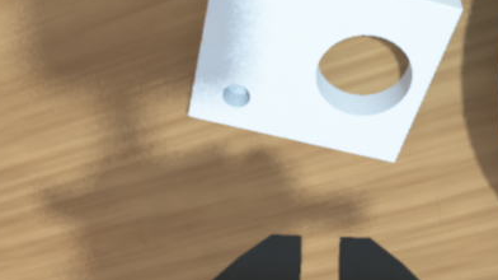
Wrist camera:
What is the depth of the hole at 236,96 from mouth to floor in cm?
0.9
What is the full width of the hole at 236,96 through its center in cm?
1.0
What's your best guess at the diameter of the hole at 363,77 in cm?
3.4
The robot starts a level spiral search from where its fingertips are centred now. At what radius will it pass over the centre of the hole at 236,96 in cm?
5.2
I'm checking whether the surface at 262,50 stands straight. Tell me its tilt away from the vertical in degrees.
90
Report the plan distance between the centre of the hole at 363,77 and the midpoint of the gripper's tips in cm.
3.3
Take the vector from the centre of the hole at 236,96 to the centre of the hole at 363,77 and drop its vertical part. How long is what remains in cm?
4.7
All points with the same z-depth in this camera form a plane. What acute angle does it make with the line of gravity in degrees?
50
